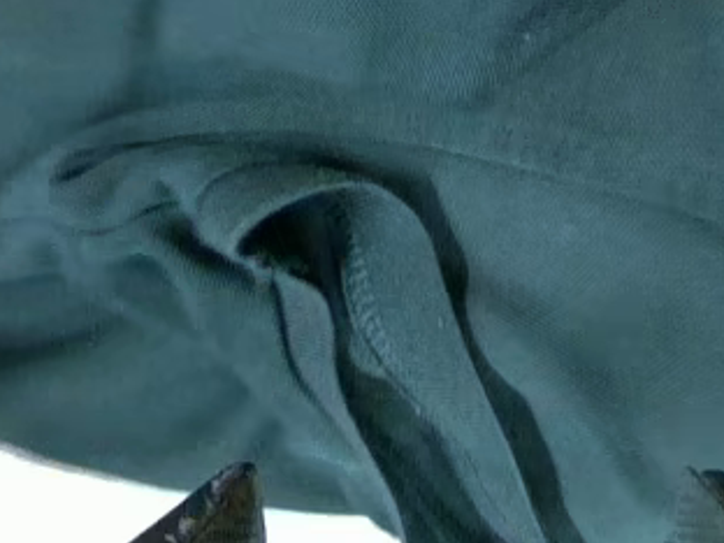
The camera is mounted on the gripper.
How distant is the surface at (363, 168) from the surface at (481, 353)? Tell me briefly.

0.050 metres or so.

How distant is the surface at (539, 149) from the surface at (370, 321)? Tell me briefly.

0.054 metres or so.

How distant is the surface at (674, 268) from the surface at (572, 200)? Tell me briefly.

0.026 metres or so.

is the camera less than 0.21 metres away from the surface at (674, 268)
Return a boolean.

true

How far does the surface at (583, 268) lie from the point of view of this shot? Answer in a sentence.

That's 0.156 metres.

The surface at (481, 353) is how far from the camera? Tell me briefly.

Close to 0.170 metres.

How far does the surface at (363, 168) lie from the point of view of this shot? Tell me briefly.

Maybe 0.171 metres.

